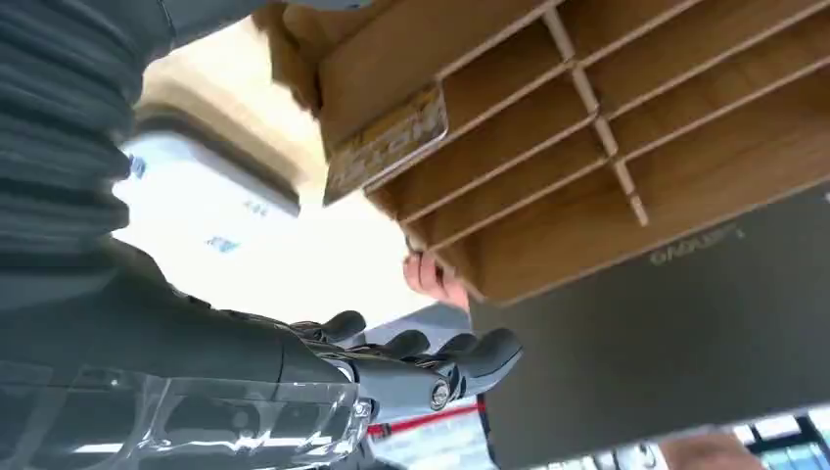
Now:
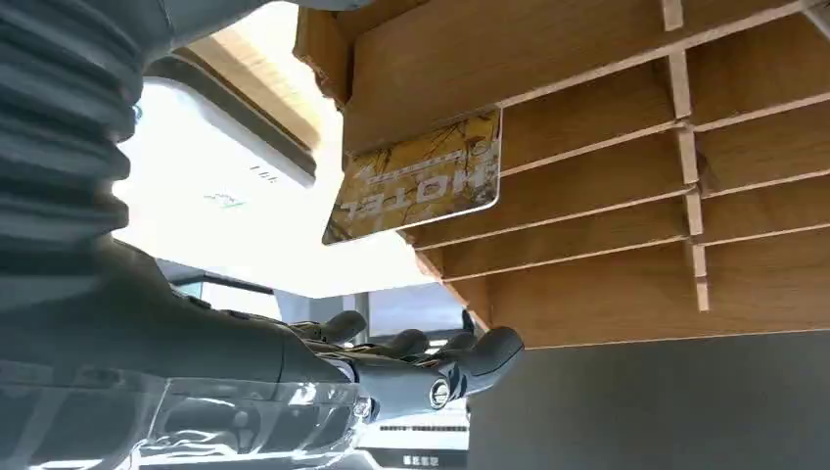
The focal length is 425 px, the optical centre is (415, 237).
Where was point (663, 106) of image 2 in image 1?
[554, 55]
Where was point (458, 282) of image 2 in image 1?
[443, 250]
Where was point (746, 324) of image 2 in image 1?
[680, 226]
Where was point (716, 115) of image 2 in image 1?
[592, 50]
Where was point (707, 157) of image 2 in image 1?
[600, 89]
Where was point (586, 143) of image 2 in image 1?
[508, 95]
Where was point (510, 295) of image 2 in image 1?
[490, 259]
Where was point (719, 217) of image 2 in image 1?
[627, 137]
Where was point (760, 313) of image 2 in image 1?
[688, 214]
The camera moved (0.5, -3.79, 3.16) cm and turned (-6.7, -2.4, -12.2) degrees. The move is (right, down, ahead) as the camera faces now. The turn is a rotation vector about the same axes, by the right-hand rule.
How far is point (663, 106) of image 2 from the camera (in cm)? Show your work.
In image 1: (554, 55)
Lens distortion: small
Corrected for the turn = (554, 55) rotated by (6.7, 2.4, 12.2) degrees = (626, 28)
Parallax in y = 28 - 106 = -78 px
Pixels from centre = 28 - 237 = -209 px
Depth = (focal length · move down - pixels from centre · move ahead) / parallax = (425 · (-3.79) - (-209) · 3.16) / (-78) = (-1610.75 - (-660.44)) / (-78) = -950.31 / (-78) = 12.2 cm
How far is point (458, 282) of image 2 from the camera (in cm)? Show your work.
In image 1: (443, 250)
Lens distortion: small
Corrected for the turn = (443, 250) rotated by (6.7, 2.4, 12.2) degrees = (463, 208)
Parallax in y = 208 - 282 = -74 px
Pixels from centre = 208 - 237 = -29 px
Depth = (focal length · move down - pixels from centre · move ahead) / parallax = (425 · (-3.79) - (-29) · 3.16) / (-74) = (-1610.75 - (-91.64)) / (-74) = -1519.11 / (-74) = 20.5 cm
